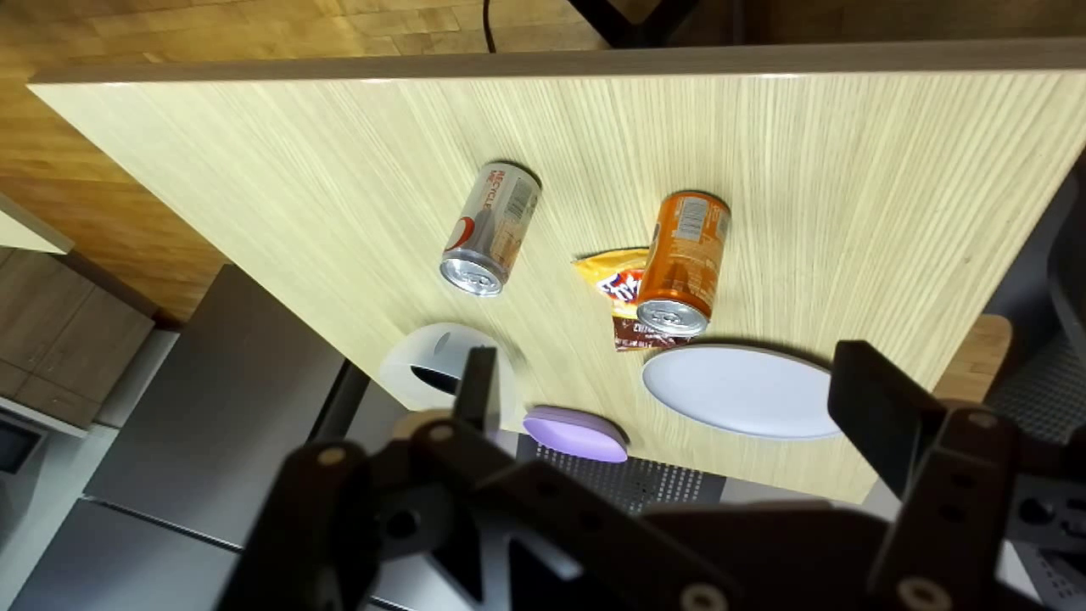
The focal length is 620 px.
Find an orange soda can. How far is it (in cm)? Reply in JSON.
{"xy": [676, 294], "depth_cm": 43.5}
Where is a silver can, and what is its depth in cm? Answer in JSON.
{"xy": [495, 217], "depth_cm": 47.3}
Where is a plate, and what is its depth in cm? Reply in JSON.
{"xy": [748, 389], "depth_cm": 73.9}
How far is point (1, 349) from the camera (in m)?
3.058
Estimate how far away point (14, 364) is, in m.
3.125
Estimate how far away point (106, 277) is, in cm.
331.4
